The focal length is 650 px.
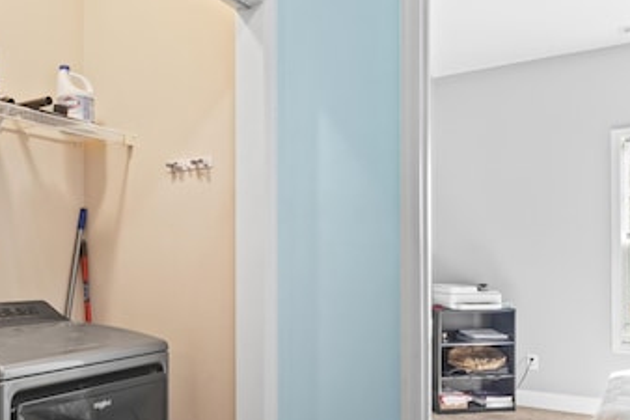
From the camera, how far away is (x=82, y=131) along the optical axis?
2.32m

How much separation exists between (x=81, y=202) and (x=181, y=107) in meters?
0.61

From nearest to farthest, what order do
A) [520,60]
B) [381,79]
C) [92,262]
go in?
[381,79], [92,262], [520,60]

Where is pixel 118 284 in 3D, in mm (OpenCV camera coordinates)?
(-809, 304, 2558)

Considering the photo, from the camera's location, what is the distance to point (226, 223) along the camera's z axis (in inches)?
92.6

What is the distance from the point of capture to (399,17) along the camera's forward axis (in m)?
2.12

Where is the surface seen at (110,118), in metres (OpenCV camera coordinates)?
(-0.84, -0.38, 2.63)

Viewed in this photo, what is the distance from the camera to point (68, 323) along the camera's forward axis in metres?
2.20

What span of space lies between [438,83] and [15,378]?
4960 millimetres

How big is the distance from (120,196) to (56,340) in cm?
85

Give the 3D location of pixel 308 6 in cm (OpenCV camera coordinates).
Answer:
(-3, -68, 229)

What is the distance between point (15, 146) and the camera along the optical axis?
2.33m

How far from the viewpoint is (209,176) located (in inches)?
94.5

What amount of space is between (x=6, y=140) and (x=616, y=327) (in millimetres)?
4486

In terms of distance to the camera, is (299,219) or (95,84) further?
(95,84)

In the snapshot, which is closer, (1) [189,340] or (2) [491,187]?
(1) [189,340]

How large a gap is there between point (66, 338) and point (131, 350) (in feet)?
0.70

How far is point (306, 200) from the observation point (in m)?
2.24

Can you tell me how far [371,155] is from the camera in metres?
2.13

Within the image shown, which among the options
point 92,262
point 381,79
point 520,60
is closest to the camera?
point 381,79

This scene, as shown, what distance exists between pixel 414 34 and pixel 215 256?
1003 mm

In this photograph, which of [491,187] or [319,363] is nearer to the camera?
[319,363]

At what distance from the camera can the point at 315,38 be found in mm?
2262
